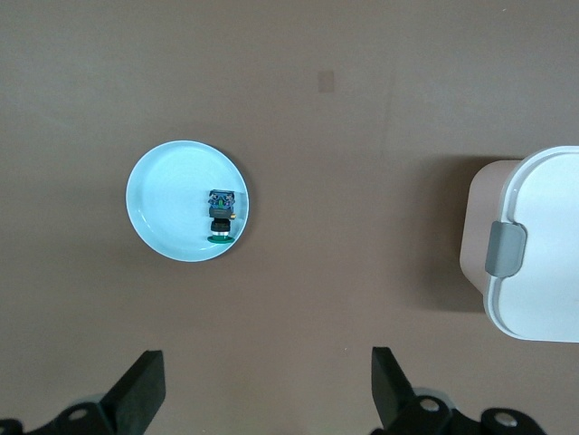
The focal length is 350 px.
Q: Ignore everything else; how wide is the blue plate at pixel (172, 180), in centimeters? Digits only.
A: 18.4
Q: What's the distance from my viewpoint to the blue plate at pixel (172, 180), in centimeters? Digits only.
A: 53.7
